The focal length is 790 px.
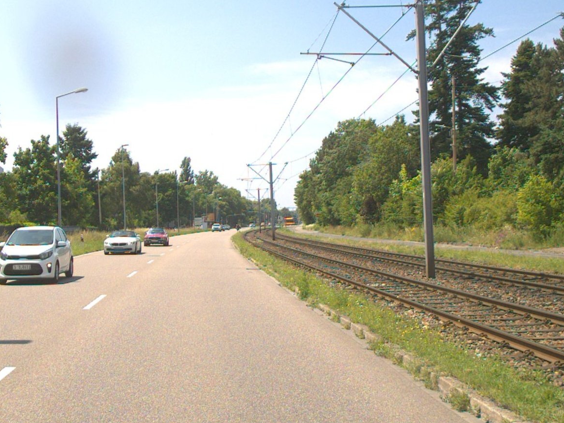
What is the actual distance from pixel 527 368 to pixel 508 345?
203 cm

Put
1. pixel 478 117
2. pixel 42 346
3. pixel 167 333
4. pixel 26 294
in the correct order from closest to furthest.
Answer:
pixel 42 346
pixel 167 333
pixel 26 294
pixel 478 117

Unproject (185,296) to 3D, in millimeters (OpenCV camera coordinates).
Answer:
(-2032, 1699, 16339)

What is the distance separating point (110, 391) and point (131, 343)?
2.81 metres

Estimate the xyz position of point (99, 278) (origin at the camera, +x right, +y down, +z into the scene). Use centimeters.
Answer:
(-501, 177, 2125)

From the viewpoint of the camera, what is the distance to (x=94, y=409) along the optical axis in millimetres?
6376

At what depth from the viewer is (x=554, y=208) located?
42061mm

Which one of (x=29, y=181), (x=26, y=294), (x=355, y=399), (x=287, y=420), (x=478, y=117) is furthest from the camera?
(x=478, y=117)

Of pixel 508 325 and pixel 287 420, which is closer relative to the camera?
pixel 287 420

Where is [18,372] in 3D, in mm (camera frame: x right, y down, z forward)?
(-2687, 1572, 7818)

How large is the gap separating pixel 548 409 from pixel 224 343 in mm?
4759

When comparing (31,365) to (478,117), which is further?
(478,117)

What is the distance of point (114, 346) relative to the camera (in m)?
9.55

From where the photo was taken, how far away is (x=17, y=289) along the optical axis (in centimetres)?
1806

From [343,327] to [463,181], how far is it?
49.4 meters

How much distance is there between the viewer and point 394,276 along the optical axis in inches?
854

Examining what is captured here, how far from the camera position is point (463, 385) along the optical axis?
711 centimetres

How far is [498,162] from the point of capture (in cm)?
7142

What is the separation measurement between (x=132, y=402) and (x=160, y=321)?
5.52 meters

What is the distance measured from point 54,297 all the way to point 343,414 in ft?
35.7

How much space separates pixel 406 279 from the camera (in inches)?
819

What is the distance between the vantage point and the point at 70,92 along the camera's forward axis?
41986 mm

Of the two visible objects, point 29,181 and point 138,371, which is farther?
point 29,181
